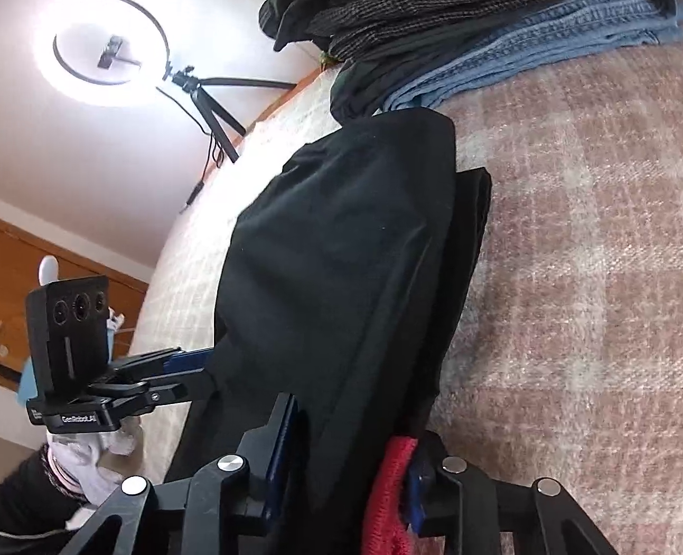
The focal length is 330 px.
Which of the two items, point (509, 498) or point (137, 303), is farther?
point (137, 303)

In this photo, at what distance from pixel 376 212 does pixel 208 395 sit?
5.33 inches

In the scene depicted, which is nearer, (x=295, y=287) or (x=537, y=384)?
(x=537, y=384)

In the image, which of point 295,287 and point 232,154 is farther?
point 232,154

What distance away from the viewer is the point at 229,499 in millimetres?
59

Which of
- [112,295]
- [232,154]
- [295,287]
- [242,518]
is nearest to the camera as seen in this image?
[242,518]

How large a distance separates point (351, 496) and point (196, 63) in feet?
2.056

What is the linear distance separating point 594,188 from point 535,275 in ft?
0.146

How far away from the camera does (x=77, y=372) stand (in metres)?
0.173

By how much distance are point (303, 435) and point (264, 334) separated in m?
0.056

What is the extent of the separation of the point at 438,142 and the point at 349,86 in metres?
0.102

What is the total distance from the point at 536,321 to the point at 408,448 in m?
0.058

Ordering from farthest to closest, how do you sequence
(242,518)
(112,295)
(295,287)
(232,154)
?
(112,295) → (232,154) → (295,287) → (242,518)

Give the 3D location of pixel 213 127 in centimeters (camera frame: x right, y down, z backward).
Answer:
(-19.9, -24.3, -45.1)

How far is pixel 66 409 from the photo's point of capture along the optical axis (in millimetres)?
133

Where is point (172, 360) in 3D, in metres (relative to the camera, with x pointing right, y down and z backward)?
(-0.129, 0.060, -0.221)

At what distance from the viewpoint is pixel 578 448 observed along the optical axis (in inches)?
2.59

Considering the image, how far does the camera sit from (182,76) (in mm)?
409

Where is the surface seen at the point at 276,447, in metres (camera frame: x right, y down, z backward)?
(-0.018, 0.046, -0.080)

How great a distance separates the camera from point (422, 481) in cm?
6.5

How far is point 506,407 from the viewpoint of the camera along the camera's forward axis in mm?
89

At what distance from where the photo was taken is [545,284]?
96 mm

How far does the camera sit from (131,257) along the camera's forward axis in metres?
1.606
